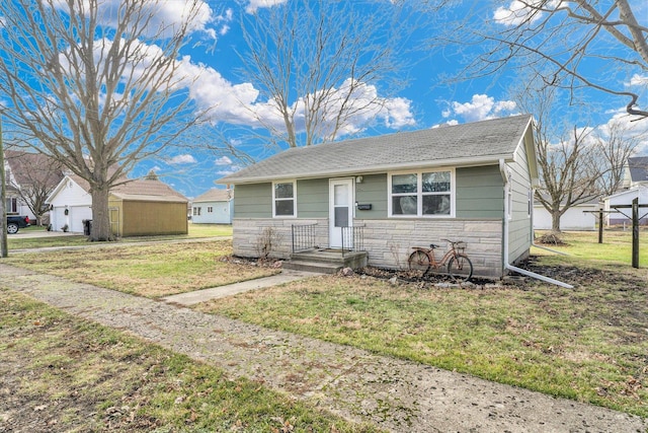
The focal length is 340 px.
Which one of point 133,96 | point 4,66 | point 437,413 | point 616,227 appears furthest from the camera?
point 616,227

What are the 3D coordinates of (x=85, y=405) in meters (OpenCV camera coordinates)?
(-1.88, 1.49, 2.68)

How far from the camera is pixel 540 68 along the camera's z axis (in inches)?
247

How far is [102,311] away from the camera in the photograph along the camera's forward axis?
17.0 feet

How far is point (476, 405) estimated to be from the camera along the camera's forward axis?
102 inches

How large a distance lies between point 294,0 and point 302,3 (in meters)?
0.49

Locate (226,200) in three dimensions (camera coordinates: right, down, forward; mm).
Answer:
(-11077, -1837, 38469)

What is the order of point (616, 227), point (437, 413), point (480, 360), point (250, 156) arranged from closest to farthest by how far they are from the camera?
point (437, 413) → point (480, 360) → point (250, 156) → point (616, 227)

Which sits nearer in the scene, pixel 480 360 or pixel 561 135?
pixel 480 360

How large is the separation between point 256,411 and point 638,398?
2.99m

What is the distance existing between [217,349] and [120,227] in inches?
833

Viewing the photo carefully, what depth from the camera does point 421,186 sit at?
8398 mm

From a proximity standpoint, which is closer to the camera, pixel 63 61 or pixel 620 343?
pixel 620 343

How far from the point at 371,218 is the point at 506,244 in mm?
3291

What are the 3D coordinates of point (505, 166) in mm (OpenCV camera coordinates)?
(3910, -1067, 7301)

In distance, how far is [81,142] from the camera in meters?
17.6

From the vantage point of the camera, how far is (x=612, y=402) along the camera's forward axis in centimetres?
262

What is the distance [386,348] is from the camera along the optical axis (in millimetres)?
3664

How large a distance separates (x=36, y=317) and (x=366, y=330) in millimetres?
4726

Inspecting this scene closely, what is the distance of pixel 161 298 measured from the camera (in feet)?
19.7

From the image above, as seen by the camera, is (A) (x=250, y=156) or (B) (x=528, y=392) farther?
(A) (x=250, y=156)

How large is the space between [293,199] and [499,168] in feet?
19.2

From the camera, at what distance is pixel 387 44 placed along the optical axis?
18.7 meters
